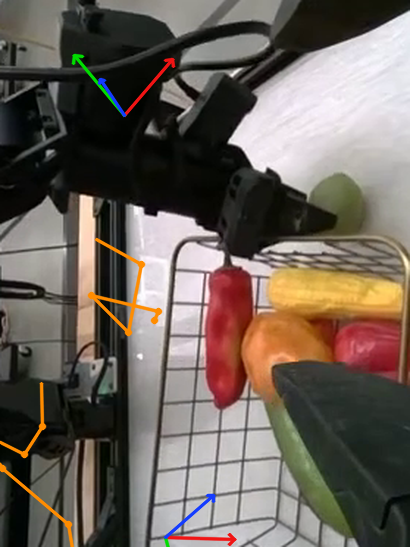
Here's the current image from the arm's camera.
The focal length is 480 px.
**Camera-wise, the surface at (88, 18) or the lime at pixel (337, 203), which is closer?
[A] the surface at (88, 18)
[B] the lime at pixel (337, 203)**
[A]

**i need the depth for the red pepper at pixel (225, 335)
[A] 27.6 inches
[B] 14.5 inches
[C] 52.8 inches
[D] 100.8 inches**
[B]

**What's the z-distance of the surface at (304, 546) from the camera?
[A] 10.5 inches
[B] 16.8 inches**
[B]

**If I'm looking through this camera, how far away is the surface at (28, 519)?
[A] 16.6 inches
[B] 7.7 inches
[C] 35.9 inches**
[C]

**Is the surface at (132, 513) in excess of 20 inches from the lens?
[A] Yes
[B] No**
[A]

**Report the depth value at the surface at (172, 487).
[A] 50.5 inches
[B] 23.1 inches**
[B]

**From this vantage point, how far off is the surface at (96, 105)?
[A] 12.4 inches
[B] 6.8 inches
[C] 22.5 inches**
[A]

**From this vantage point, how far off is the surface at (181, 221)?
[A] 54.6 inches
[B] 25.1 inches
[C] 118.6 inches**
[B]

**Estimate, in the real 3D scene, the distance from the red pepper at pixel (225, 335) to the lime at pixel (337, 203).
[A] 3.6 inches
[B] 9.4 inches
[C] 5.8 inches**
[C]

